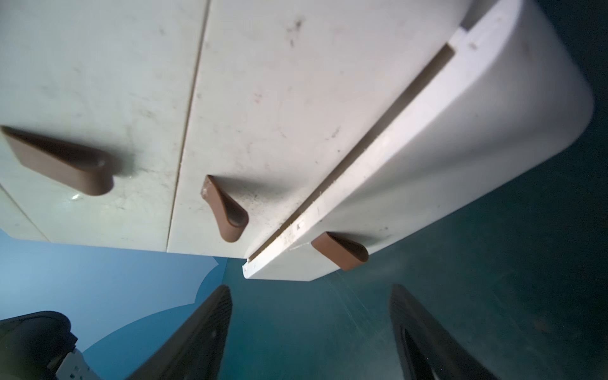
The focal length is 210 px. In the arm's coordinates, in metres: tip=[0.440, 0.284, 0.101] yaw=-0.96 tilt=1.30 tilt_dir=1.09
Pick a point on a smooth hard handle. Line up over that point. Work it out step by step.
Smooth hard handle: at (231, 215)
Where the gripper would land: (423, 311)
Gap right in the picture ≈ -0.014 m
Gap up in the picture ≈ 0.036 m
Picture right, in the arm's axes = (cos(yaw), sin(yaw)) = (cos(-0.96), sin(-0.96)) = (0.574, -0.819)
Picture up, in the arm's axes = (-sin(yaw), cos(yaw)) = (0.819, 0.574)
Move = gap right * picture right + gap up * picture up = -0.014 * (0.574, -0.819) + 0.036 * (0.819, 0.574) = (0.021, 0.032) m
Target = tip + move = (0.440, 0.284) + (0.021, 0.032) = (0.461, 0.316) m
Length of the move = sqrt(0.021^2 + 0.032^2) = 0.038 m
Lined up already (within 0.02 m)? 0.038 >= 0.02, so no
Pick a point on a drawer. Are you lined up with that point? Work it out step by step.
Drawer: at (305, 67)
Where the gripper would land: (423, 311)
Gap right in the picture ≈ 0.057 m (measured parallel to the ground, though from here the point appears left of the landing spot)
Gap up in the picture ≈ 0.059 m
Picture right, in the arm's axes = (cos(yaw), sin(yaw)) = (cos(-0.96), sin(-0.96)) = (0.574, -0.819)
Picture up, in the arm's axes = (-sin(yaw), cos(yaw)) = (0.819, 0.574)
Move = gap right * picture right + gap up * picture up = 0.057 * (0.574, -0.819) + 0.059 * (0.819, 0.574) = (0.081, -0.013) m
Target = tip + move = (0.440, 0.284) + (0.081, -0.013) = (0.521, 0.271) m
Length of the move = sqrt(0.081^2 + (-0.013)^2) = 0.082 m
Lined up (within 0.02 m)? 0.082 >= 0.02, so no
